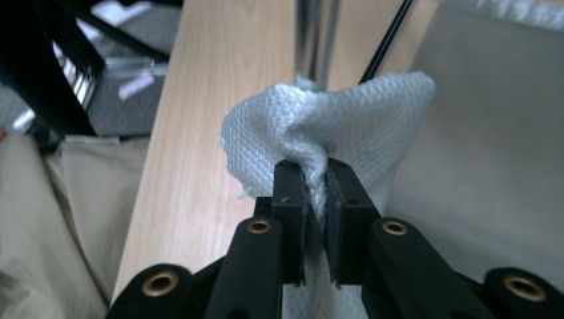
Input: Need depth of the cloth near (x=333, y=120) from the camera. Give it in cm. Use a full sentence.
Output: The camera's distance to the cloth near (x=333, y=120) comes out to 9.5 cm.
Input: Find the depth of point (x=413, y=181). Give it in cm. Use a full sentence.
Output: Point (x=413, y=181) sits 18.2 cm from the camera.
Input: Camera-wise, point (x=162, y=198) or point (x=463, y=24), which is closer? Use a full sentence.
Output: For point (x=162, y=198) versus point (x=463, y=24), closer to the camera is point (x=162, y=198).
